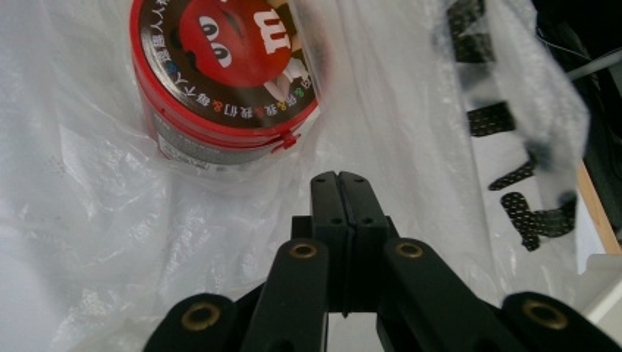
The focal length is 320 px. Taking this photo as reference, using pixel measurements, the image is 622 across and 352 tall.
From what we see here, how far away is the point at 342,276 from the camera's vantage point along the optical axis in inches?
3.12

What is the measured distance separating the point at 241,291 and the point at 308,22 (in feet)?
0.41

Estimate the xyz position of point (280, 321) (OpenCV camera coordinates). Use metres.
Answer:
(-0.005, 0.023, 0.051)

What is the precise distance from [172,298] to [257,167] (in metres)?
0.07

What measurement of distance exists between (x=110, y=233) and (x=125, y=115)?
0.06 metres

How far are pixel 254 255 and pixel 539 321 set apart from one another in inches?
5.13

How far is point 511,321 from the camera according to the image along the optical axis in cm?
5.4

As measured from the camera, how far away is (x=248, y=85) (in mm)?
98

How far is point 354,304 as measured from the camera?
8.0 centimetres

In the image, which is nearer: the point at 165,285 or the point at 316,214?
the point at 316,214

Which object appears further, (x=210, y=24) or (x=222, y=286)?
(x=222, y=286)

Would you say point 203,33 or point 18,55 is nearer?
point 203,33

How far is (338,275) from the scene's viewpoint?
7.9cm

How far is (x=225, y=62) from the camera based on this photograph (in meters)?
0.10

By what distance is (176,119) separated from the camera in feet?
0.31

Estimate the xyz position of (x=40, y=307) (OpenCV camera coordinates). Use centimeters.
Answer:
(-10.8, 5.3, 12.7)

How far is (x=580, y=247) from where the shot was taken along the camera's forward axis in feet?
0.89

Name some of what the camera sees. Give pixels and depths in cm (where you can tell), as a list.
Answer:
- thin film [88,220]
- tin [228,72]: 9.6 cm
